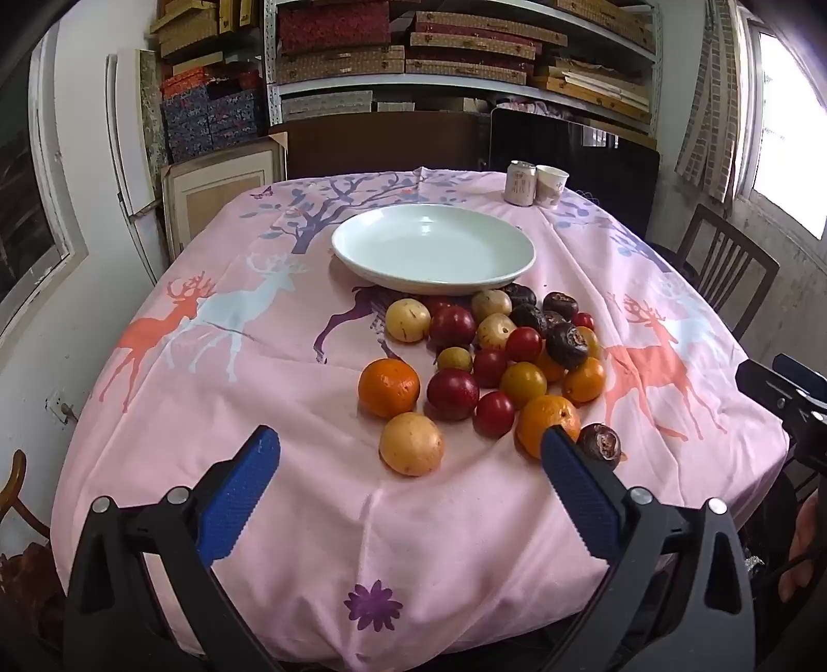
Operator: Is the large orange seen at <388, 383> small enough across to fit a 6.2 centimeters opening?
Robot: Yes.
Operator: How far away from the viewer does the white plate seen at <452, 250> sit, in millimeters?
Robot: 415
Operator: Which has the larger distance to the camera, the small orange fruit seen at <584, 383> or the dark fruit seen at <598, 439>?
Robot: small orange fruit
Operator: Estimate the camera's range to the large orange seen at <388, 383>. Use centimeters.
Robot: 21.8
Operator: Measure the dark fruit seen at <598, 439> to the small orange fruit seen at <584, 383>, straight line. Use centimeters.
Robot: 5.5
